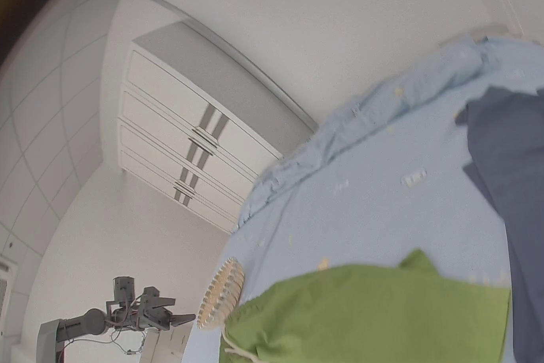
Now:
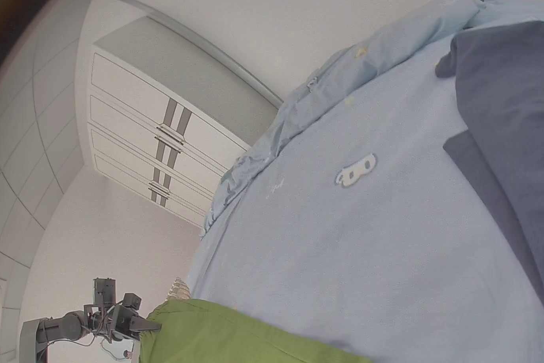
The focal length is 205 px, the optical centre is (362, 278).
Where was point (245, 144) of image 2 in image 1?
[279, 153]
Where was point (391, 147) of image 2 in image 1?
[434, 166]
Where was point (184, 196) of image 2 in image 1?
[209, 197]
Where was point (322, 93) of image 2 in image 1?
[368, 119]
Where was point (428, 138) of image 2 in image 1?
[454, 164]
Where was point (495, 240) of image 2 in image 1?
[484, 203]
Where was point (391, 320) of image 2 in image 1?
[447, 234]
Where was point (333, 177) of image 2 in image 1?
[398, 180]
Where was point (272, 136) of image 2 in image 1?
[322, 148]
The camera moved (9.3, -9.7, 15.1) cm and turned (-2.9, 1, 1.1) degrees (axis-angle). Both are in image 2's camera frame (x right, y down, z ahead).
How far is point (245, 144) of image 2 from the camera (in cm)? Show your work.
Same point in image 1: (279, 153)
Lens distortion: too large to triangulate
Depth by eye: about 103.6 cm
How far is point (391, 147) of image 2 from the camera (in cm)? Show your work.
Same point in image 1: (434, 166)
Lens distortion: too large to triangulate
Depth by eye: about 17.0 cm
